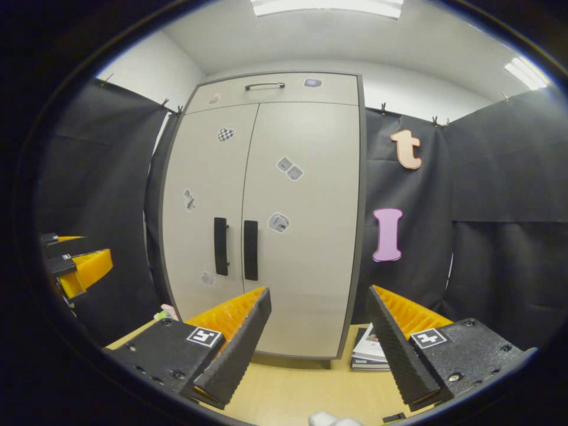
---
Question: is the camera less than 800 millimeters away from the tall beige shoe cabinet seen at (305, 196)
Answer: Yep

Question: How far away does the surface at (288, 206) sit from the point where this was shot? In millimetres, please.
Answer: ~404 millimeters

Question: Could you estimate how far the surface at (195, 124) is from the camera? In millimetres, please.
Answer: ~451 millimeters

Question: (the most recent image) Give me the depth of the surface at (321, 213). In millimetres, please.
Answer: ~391 millimeters

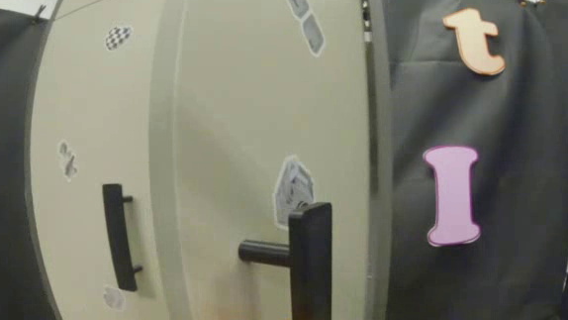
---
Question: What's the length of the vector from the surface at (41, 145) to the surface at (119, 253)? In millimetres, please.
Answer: ~247 millimeters

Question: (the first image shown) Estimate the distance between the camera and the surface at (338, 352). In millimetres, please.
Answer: ~390 millimeters

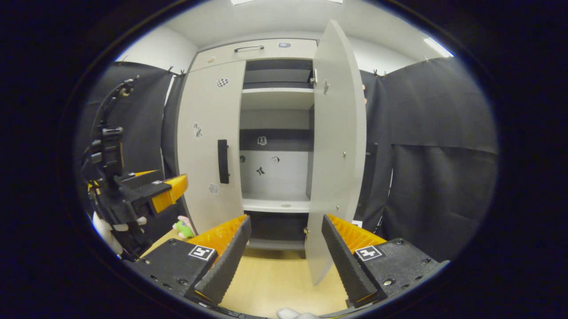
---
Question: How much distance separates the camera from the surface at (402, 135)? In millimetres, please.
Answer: ~772 millimeters

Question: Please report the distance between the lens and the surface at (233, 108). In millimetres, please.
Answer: ~392 millimeters

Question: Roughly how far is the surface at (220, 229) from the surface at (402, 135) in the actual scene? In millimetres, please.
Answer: ~1184 millimeters

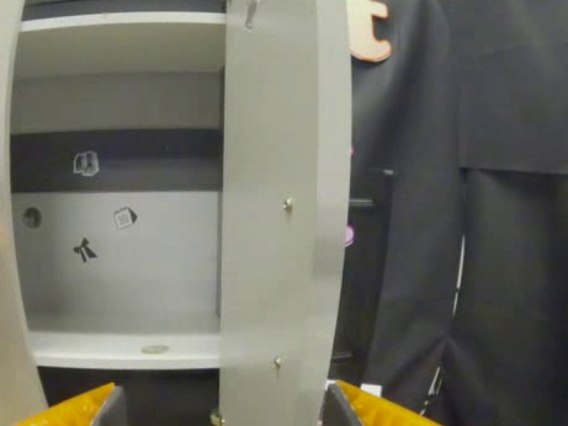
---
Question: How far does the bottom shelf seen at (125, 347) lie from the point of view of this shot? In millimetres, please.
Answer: ~480 millimeters

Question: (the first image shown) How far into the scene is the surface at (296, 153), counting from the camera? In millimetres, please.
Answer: ~401 millimeters

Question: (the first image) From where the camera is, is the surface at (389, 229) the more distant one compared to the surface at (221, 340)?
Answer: Yep

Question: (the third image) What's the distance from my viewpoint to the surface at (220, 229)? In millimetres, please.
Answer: ~108 millimeters

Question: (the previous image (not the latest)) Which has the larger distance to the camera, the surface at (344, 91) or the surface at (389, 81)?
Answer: The surface at (389, 81)

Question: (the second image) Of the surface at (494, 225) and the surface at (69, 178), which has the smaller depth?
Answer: The surface at (69, 178)

